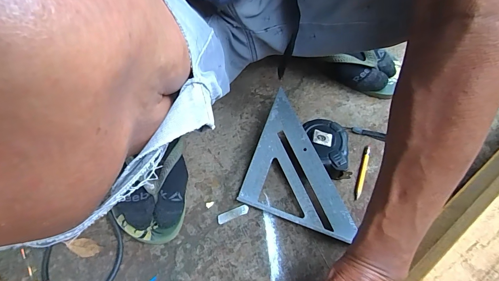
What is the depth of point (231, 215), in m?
0.411
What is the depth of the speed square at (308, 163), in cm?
41.7
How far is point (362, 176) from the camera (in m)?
0.435
